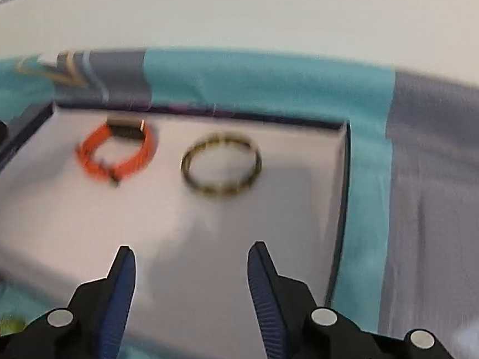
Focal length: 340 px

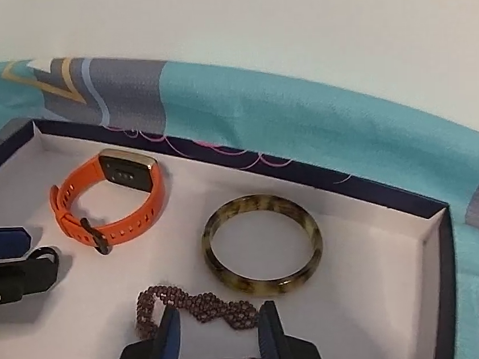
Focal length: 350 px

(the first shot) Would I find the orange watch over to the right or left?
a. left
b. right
a.
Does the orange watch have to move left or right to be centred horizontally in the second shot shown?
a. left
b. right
b.
